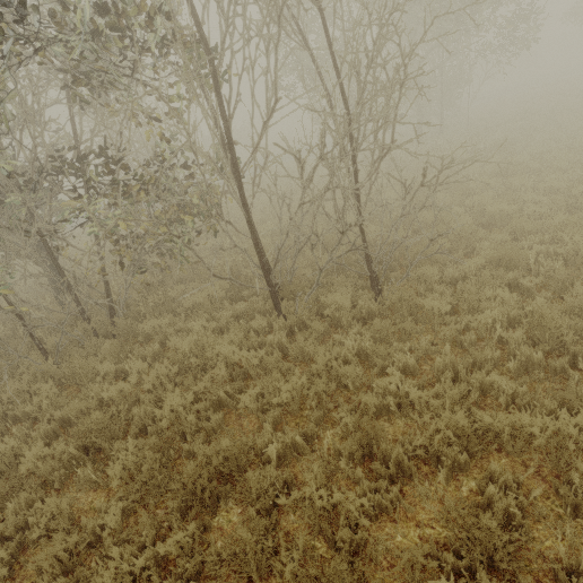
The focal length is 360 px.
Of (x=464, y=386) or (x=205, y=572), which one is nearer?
(x=205, y=572)

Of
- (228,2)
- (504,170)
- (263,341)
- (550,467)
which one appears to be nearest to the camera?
(550,467)

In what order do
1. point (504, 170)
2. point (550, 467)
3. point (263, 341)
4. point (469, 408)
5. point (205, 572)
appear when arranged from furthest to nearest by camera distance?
point (504, 170) → point (263, 341) → point (469, 408) → point (550, 467) → point (205, 572)

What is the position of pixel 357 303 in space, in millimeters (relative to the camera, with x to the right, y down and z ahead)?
(1268, 218, 7165)

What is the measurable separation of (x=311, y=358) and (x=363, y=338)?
101cm

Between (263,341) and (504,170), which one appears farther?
(504,170)

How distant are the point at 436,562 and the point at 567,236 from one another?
6693 millimetres

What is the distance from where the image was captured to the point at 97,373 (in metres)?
6.65

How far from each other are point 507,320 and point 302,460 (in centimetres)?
384

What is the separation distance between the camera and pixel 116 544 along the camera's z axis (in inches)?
158

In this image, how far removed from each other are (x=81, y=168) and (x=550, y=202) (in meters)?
10.8

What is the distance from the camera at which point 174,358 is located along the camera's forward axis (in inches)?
246

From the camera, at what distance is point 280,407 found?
5.41 meters

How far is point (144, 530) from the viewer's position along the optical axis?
3986 millimetres

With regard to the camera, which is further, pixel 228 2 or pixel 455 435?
pixel 228 2

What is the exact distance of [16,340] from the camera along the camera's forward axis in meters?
8.01

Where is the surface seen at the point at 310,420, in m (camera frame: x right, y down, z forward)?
(0.23, 1.70, 4.89)

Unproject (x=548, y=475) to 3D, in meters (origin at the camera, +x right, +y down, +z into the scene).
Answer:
(2.58, 1.84, 3.91)

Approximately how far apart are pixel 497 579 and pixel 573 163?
496 inches

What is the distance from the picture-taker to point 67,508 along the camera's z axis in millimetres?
4222

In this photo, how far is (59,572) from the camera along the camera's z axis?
373cm

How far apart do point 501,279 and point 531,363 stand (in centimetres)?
215

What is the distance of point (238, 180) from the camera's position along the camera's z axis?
5.84 metres
